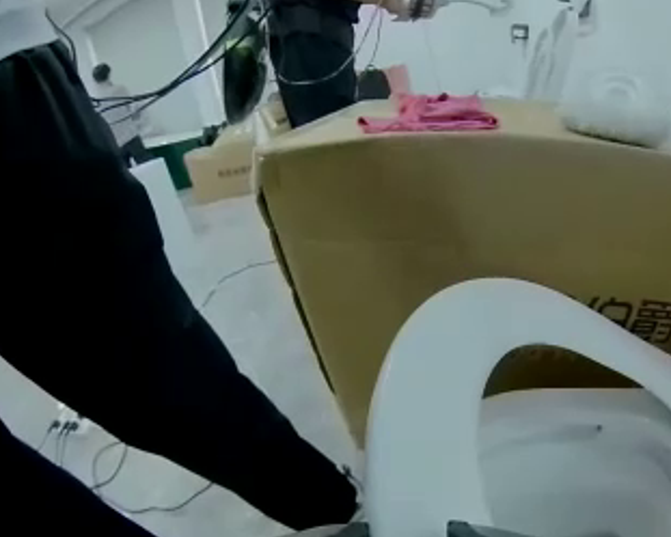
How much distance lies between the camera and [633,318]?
0.332 m

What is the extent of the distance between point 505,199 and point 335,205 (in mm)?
185

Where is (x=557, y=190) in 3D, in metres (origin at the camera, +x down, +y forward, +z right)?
(-0.095, 0.302, 0.225)

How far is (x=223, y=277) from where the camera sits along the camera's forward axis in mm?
1654

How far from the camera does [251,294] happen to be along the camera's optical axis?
4.735 ft

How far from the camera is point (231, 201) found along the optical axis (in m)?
2.844

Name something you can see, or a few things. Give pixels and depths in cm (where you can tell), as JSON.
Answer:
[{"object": "bowl", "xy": [648, 486]}, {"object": "toilet seat", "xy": [426, 389]}, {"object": "brown cardboard box", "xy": [521, 227], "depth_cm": 33.4}]

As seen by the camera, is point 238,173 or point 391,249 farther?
point 238,173

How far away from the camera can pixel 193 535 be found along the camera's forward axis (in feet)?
1.912

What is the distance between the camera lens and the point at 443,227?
361mm

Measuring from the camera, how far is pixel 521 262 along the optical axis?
353 millimetres

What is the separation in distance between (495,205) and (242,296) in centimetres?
126.0

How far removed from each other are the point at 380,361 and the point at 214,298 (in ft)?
3.841

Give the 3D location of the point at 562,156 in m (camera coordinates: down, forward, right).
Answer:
(-0.126, 0.285, 0.216)

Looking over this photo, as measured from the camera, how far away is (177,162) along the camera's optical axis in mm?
3296

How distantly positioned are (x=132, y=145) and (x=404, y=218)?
3077 millimetres

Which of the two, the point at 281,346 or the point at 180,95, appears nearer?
the point at 281,346

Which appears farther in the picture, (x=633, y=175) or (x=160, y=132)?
(x=160, y=132)
